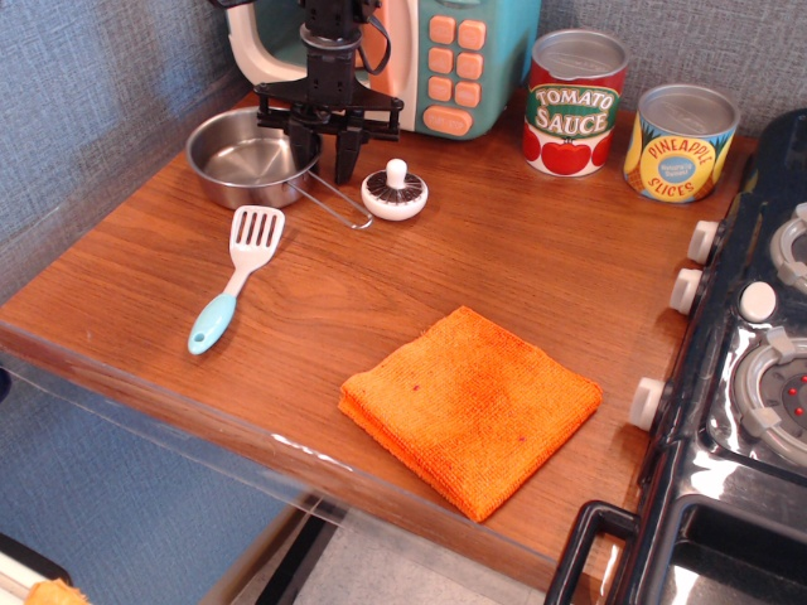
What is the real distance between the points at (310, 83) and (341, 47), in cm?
3.7
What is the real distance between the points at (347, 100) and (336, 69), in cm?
2.7
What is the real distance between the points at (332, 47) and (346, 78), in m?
0.03
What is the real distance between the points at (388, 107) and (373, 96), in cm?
1.7
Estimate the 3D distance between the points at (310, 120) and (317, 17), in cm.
7.6
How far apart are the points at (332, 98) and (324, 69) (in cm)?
2.1
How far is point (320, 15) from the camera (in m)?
0.48
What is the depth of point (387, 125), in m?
0.54
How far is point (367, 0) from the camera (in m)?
0.47
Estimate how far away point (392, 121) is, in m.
0.53
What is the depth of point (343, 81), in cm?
50.5
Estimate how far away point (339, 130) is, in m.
0.54
